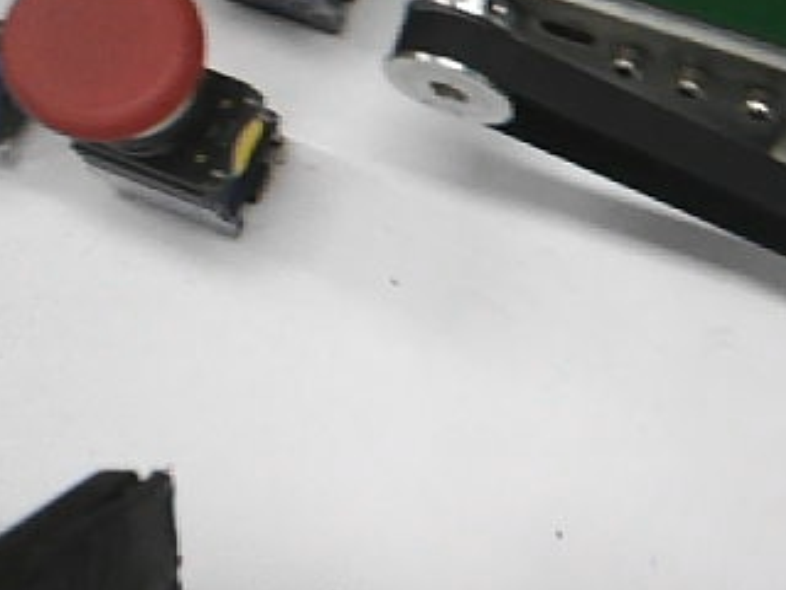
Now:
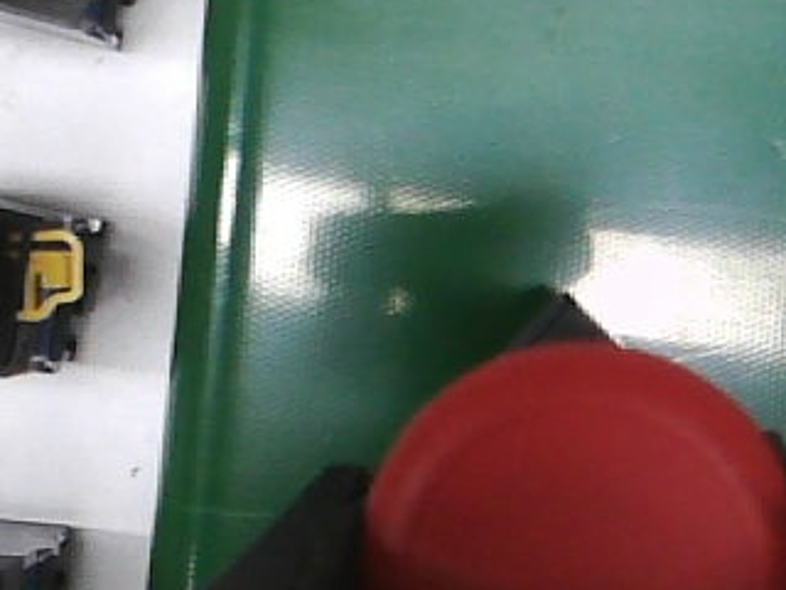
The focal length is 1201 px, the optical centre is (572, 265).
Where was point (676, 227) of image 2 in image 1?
out of view
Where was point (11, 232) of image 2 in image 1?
out of view
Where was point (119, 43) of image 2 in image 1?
out of view
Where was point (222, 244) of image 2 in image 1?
out of view
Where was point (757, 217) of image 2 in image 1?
out of view
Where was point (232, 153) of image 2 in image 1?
out of view
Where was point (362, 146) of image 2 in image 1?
out of view
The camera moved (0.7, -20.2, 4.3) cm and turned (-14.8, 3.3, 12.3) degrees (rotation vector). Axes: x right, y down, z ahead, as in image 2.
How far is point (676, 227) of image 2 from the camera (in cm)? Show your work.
In image 1: out of view, so can't triangulate
Estimated depth: about 18.1 cm
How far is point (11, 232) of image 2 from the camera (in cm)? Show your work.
In image 1: out of view, so can't triangulate
Estimated depth: about 20.5 cm
